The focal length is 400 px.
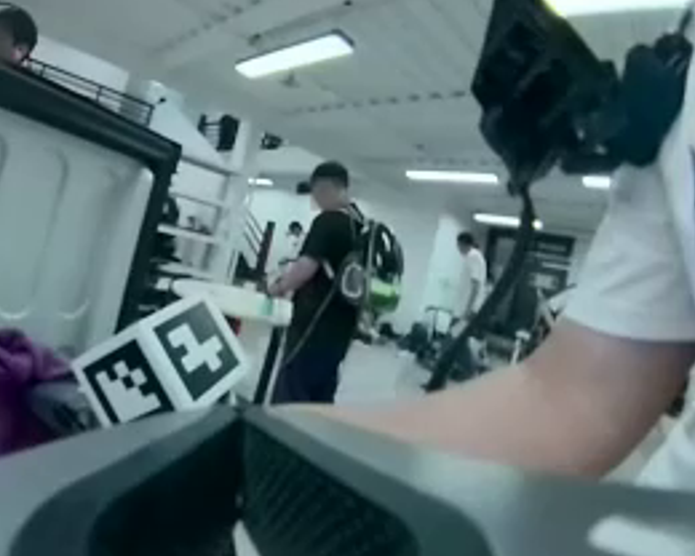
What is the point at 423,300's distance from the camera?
4575 millimetres

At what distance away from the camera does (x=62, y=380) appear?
261 millimetres

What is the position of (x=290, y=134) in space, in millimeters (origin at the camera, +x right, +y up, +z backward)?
(-566, 1513, -4039)

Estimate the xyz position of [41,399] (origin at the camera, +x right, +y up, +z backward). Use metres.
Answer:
(-0.221, -0.102, -0.241)

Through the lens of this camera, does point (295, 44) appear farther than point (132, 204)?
Yes

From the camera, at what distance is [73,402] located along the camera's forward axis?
231 mm

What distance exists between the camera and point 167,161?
34.5 centimetres

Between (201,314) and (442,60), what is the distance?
10.189 feet

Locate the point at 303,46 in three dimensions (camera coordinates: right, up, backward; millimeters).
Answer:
(-229, 1520, -2375)

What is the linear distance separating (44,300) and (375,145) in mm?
4368

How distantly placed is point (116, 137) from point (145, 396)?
0.22 m

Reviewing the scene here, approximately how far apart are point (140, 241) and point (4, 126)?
0.539 feet

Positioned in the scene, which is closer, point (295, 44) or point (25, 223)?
point (25, 223)

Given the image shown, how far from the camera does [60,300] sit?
0.951ft

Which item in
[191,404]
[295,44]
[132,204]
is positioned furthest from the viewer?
[295,44]

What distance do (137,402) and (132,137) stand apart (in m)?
0.23

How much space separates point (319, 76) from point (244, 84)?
828 millimetres

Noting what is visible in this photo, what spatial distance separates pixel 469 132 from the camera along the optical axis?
12.849 feet

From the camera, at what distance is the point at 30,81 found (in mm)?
197

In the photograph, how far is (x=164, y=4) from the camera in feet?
7.83

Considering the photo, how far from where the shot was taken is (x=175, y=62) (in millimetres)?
3033

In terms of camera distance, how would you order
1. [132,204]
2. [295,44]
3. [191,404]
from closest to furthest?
[191,404] → [132,204] → [295,44]
